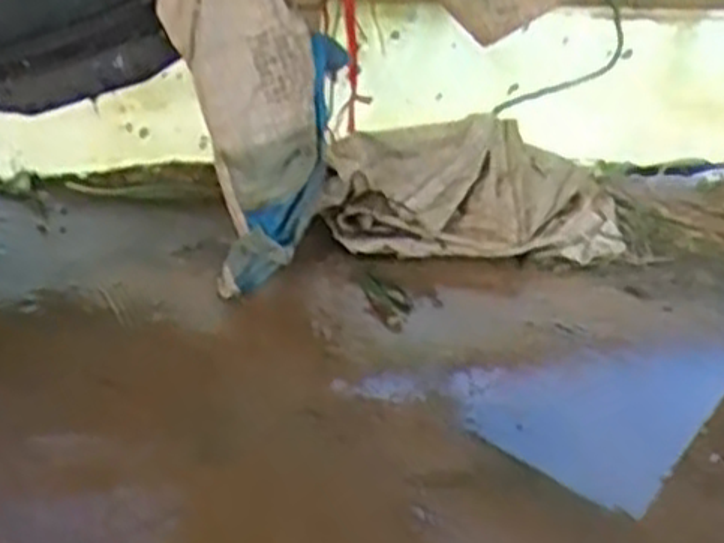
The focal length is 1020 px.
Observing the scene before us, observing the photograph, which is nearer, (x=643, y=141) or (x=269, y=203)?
(x=269, y=203)

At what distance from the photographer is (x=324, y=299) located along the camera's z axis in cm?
131.2

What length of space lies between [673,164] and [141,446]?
87.0 centimetres

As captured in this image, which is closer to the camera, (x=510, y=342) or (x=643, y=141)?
(x=510, y=342)

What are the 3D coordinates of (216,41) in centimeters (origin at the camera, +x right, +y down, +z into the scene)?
(-15.2, -24.0, 106.4)

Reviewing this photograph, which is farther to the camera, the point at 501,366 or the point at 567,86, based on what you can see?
the point at 567,86

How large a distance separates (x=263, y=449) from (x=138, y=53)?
52.9cm

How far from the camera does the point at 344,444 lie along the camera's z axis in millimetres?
1250

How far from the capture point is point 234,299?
126.3 centimetres

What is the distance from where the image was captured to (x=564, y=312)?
125.9cm

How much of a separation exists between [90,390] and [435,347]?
1.409ft

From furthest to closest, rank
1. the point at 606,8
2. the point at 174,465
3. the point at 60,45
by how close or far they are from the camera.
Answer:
1. the point at 174,465
2. the point at 606,8
3. the point at 60,45

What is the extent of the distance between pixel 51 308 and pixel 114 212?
9.53 inches

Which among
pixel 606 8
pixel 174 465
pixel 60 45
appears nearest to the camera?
pixel 60 45

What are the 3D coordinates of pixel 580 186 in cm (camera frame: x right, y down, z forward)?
(30.3, -11.7, 139.8)

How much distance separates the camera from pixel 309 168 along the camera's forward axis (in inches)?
48.39

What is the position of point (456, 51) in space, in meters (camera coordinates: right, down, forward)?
(0.123, -0.286, 1.321)

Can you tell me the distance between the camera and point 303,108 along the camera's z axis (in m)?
1.201

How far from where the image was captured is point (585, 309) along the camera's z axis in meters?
1.269

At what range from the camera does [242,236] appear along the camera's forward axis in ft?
4.094

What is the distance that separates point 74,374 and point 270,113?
0.399m

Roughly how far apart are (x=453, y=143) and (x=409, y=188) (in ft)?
0.277

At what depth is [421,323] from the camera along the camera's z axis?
1.240 meters
